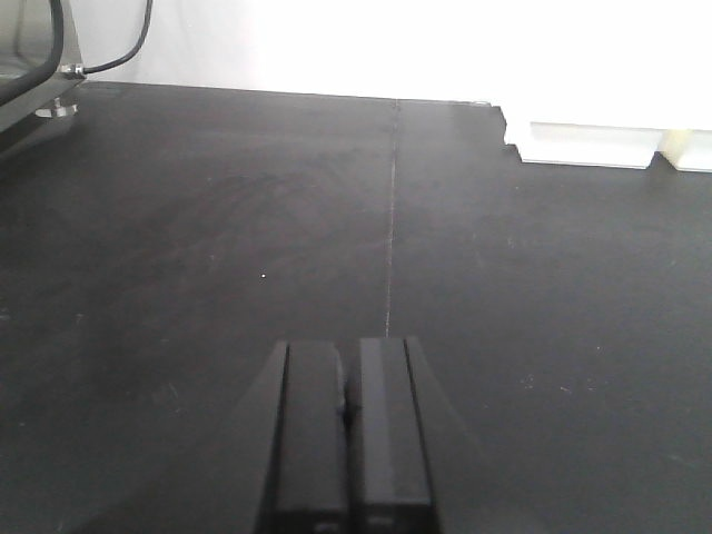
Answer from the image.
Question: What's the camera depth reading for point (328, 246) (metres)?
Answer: 0.436

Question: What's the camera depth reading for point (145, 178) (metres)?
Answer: 0.532

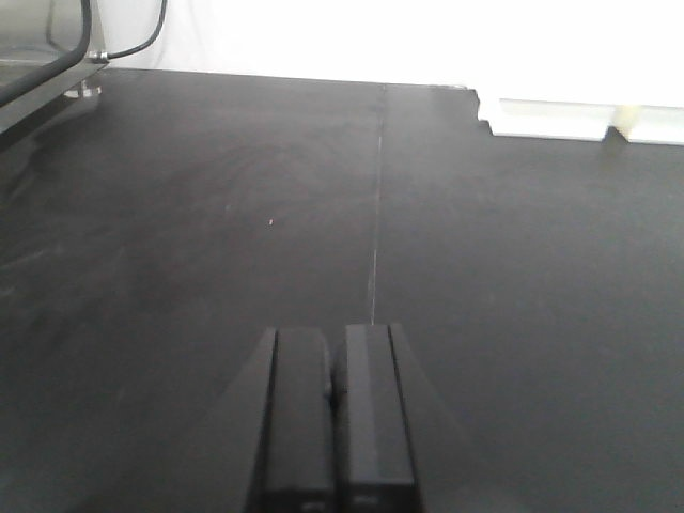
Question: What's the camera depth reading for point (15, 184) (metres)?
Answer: 0.504

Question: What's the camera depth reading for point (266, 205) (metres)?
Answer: 0.483

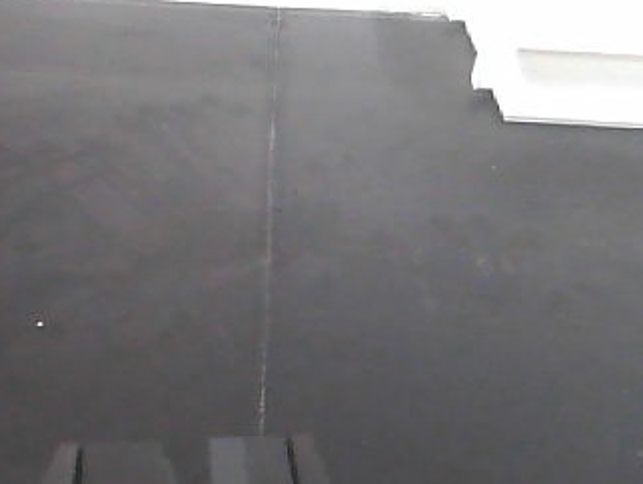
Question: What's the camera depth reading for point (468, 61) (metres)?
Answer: 0.692

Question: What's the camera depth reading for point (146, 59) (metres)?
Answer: 0.654

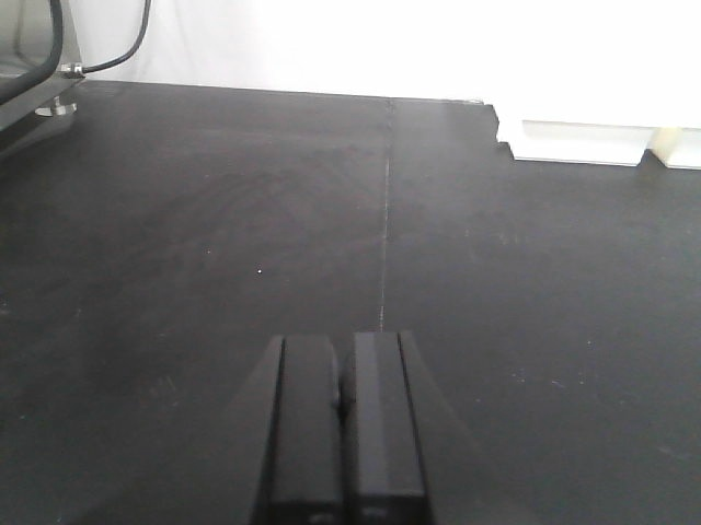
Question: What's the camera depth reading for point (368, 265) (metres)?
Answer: 0.412

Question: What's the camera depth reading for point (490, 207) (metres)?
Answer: 0.494

